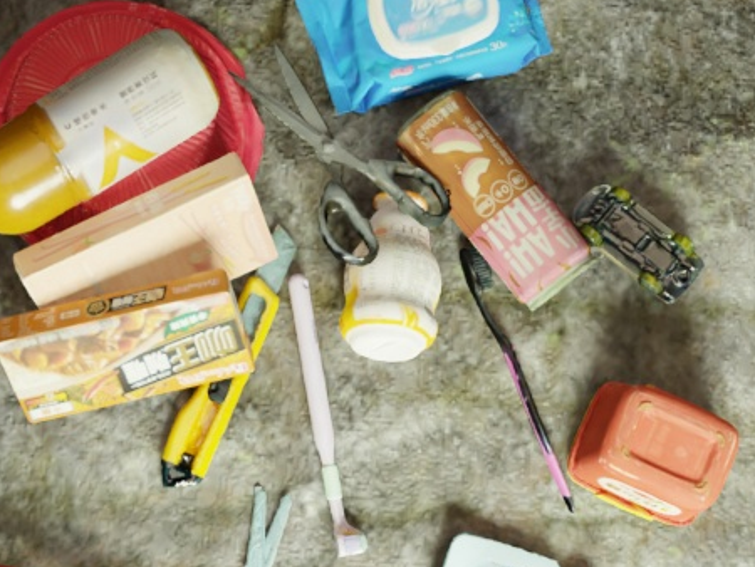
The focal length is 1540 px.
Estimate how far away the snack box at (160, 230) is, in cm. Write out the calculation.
Opposite edges: (34, 304), (259, 202)
Actual size across the line of sight: about 16.0 cm
Size in the image = sqrt((259 - 34)^2 + (304 - 202)^2) = 247 px
Depth = focal length * actual size / size in the image = 1540 * 16.0 / 247 = 99.8 cm
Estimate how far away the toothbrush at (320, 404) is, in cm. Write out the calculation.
Opposite edges: (294, 273), (354, 556)
Actual size across the line of sight: about 19.1 cm
Size in the image = sqrt((354 - 294)^2 + (556 - 273)^2) = 289 px
Depth = focal length * actual size / size in the image = 1540 * 19.1 / 289 = 101.8 cm
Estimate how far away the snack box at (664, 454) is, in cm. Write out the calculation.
Opposite edges: (580, 423), (723, 487)
Actual size across the line of sight: about 10.0 cm
Size in the image = sqrt((723 - 580)^2 + (487 - 423)^2) = 157 px
Depth = focal length * actual size / size in the image = 1540 * 10.0 / 157 = 98.1 cm
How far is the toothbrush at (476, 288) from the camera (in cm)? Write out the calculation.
Opposite edges: (461, 236), (572, 511)
Actual size across the line of sight: about 19.6 cm
Size in the image = sqrt((572 - 461)^2 + (511 - 236)^2) = 297 px
Depth = focal length * actual size / size in the image = 1540 * 19.6 / 297 = 101.6 cm
